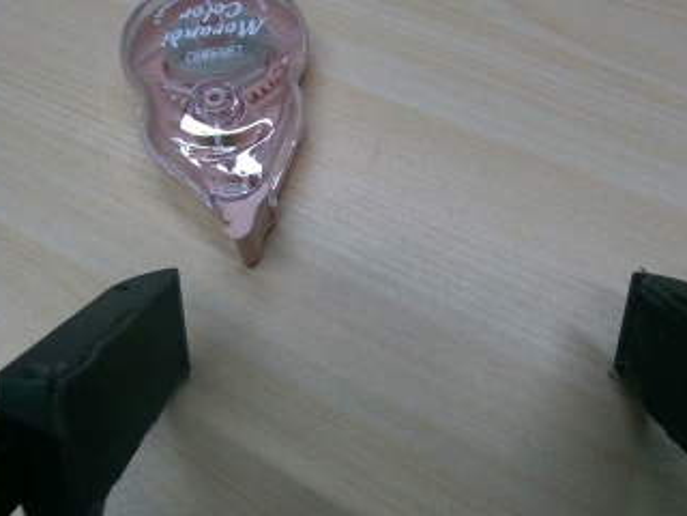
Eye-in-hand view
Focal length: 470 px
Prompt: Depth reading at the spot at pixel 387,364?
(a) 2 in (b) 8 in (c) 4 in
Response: c

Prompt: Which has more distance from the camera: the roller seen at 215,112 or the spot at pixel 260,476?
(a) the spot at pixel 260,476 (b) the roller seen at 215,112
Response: b

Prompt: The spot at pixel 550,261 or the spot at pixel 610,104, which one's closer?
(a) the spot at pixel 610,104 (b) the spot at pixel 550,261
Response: b

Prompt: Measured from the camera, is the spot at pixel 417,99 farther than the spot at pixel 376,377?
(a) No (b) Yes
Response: b

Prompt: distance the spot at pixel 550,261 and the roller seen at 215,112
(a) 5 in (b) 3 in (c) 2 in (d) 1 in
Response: b

